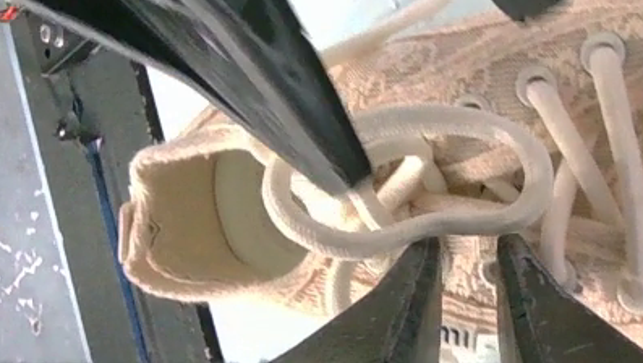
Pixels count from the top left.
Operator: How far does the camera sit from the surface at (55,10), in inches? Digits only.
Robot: 4.2
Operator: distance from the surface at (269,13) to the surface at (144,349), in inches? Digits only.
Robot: 13.6
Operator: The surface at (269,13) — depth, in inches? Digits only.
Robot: 3.1
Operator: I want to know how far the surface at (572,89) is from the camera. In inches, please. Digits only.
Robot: 5.4
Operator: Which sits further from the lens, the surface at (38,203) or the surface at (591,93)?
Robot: surface at (38,203)
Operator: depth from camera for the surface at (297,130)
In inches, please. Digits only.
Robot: 3.7
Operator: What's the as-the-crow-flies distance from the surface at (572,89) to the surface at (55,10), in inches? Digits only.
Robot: 3.7
